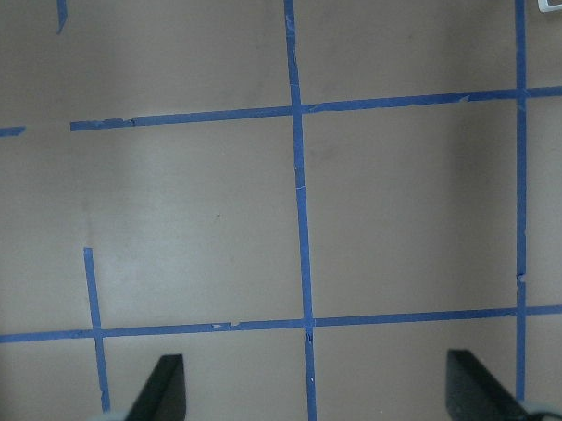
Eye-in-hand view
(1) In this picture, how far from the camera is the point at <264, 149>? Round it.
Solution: 18 in.
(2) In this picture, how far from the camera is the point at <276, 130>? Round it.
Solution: 18 in.
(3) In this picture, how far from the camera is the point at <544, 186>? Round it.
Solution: 18 in.
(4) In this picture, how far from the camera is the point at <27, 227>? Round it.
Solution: 19 in.
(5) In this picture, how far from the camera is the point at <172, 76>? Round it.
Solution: 18 in.
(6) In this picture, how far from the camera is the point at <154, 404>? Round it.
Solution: 4 in.
